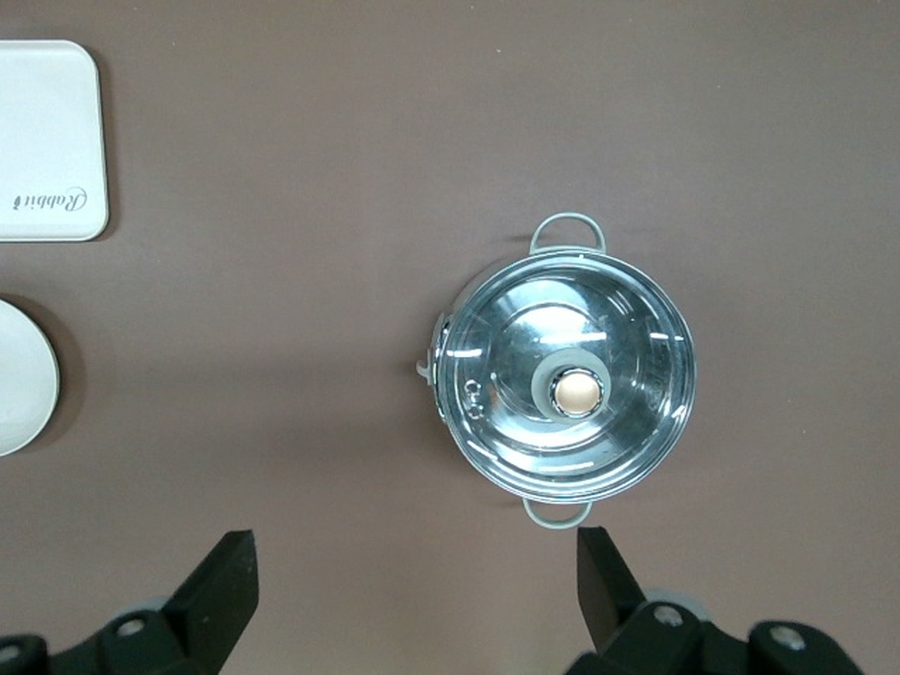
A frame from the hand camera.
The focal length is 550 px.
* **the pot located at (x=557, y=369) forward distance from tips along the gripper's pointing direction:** 12 inches
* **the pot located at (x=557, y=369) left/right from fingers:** right 4 inches
